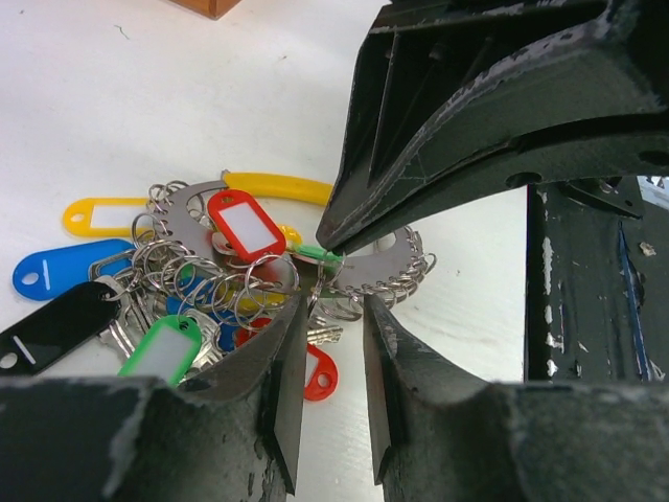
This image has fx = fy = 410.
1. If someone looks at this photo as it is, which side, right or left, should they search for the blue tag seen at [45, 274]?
left
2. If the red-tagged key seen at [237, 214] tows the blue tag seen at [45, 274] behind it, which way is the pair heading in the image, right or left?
right
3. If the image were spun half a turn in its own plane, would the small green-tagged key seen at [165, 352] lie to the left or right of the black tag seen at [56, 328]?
left
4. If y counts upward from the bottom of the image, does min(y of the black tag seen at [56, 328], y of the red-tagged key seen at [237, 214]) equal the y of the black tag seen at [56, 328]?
yes
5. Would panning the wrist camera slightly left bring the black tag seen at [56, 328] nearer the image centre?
yes
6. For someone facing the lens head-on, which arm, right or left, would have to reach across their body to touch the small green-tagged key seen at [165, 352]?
left
